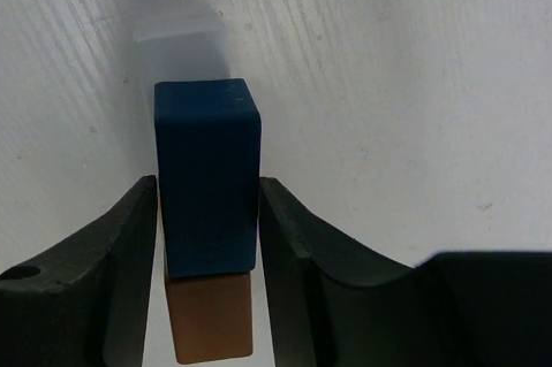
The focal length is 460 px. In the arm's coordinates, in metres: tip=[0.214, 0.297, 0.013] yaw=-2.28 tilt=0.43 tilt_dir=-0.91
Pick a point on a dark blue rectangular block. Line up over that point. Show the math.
Dark blue rectangular block: pixel (208, 120)
Going straight down, the gripper lands at: (211, 175)
Error right in the image ≈ -0.002 m
Error up in the image ≈ 0.026 m
Image right, in the arm's axes = (cos(yaw), sin(yaw)) = (cos(-2.28), sin(-2.28)) = (-0.651, -0.759)
Image up, in the arm's axes = (-sin(yaw), cos(yaw)) = (0.759, -0.651)
Move = error right * image right + error up * image up = -0.002 * (-0.651, -0.759) + 0.026 * (0.759, -0.651) = (0.021, -0.015) m
Target = tip + move = (0.214, 0.297) + (0.021, -0.015) = (0.235, 0.282) m
Length of the move = sqrt(0.021^2 + (-0.015)^2) = 0.026 m
Already lined up (within 0.02 m)? 0.026 >= 0.02, so no
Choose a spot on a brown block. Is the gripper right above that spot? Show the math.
Brown block: pixel (210, 308)
Going straight down, the gripper lands at: (211, 175)
Error right in the image ≈ -0.002 m
Error up in the image ≈ -0.044 m
Image right, in the arm's axes = (cos(yaw), sin(yaw)) = (cos(-2.28), sin(-2.28)) = (-0.651, -0.759)
Image up, in the arm's axes = (-sin(yaw), cos(yaw)) = (0.759, -0.651)
Move = error right * image right + error up * image up = -0.002 * (-0.651, -0.759) + (-0.044) * (0.759, -0.651) = (-0.032, 0.030) m
Target = tip + move = (0.214, 0.297) + (-0.032, 0.030) = (0.182, 0.327) m
Length of the move = sqrt((-0.032)^2 + 0.030^2) = 0.044 m
Lined up (within 0.02 m)? 0.044 >= 0.02, so no
